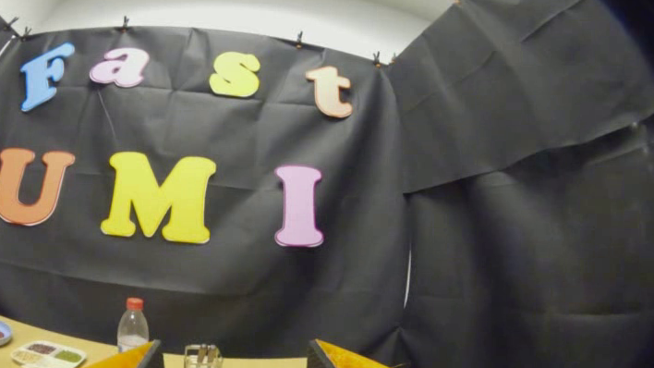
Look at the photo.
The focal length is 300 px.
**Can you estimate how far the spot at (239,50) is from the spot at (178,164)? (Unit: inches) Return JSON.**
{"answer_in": 25.1}

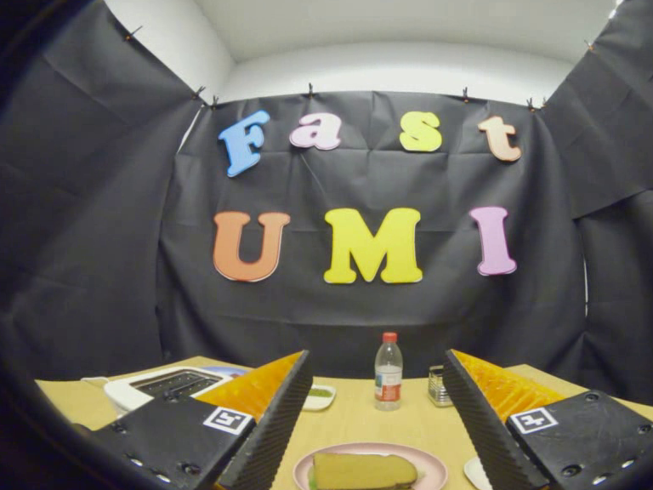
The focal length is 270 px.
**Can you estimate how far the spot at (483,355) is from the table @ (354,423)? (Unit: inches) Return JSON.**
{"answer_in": 25.8}

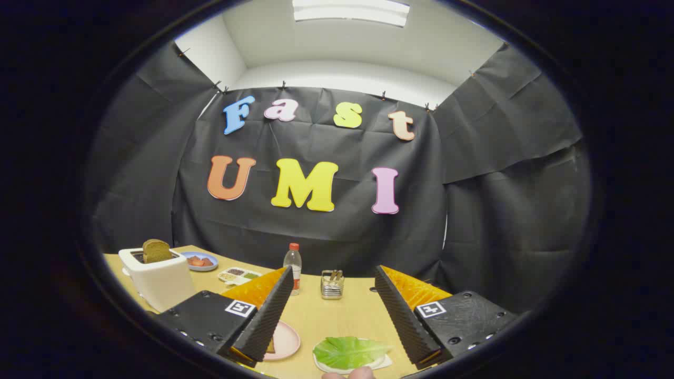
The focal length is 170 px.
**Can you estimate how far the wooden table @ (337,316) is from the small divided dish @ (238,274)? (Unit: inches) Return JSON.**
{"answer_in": 17.4}

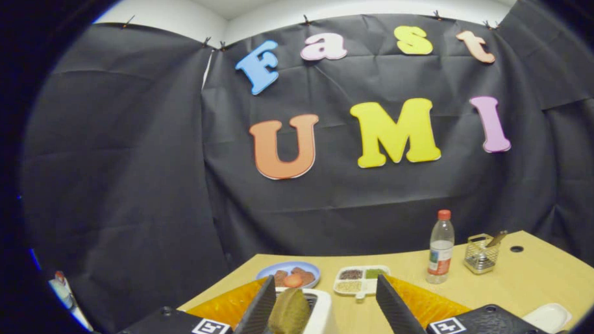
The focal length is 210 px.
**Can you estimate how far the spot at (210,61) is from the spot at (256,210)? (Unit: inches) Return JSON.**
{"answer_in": 40.9}

